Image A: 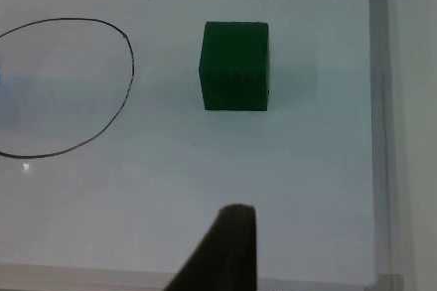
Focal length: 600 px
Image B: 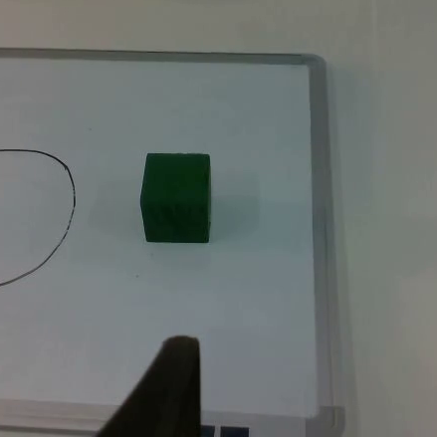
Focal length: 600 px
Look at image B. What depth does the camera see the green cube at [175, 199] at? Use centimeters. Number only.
43.4
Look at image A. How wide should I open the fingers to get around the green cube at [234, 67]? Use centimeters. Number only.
5.0
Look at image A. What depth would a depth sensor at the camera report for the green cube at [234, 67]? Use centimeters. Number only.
43.5
